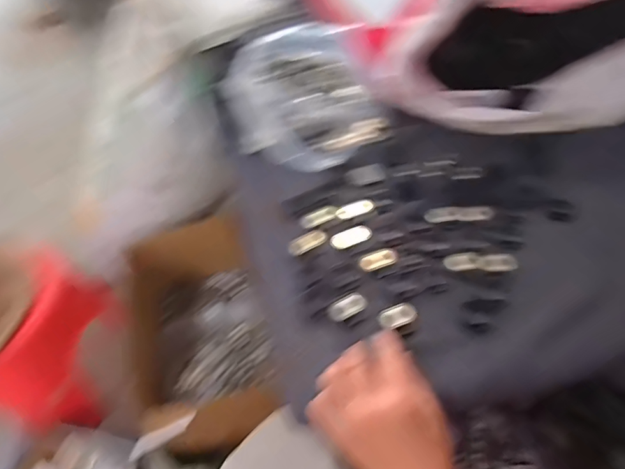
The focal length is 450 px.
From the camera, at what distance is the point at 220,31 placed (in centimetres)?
75.6

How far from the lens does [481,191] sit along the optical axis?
0.557 meters

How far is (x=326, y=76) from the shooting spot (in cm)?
68.7

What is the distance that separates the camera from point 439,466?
344mm

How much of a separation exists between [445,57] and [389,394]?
1.836ft

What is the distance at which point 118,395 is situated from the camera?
852 mm

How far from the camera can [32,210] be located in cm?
107.5

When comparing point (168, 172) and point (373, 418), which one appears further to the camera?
point (168, 172)

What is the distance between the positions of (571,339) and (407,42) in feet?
1.212

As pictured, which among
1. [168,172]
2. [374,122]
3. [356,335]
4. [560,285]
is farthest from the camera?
[168,172]

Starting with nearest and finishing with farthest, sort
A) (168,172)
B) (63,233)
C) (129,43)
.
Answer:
(129,43)
(168,172)
(63,233)

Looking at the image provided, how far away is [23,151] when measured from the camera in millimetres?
1063

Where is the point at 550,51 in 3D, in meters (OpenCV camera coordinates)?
(0.355, -0.274, 0.672)

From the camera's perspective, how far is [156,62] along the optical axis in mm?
724

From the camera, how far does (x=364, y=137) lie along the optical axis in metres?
0.597

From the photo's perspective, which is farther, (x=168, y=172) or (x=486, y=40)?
(x=168, y=172)

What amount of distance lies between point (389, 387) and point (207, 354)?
57.6 cm

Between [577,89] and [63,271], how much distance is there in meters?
0.905

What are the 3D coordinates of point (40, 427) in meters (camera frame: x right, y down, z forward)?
(-0.465, 0.330, 0.759)

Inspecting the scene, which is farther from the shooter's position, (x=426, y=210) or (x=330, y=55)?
(x=330, y=55)

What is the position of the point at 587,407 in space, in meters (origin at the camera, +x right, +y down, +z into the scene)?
(0.362, 0.228, 0.598)

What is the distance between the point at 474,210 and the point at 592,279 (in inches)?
5.83

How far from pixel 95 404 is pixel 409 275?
672 millimetres
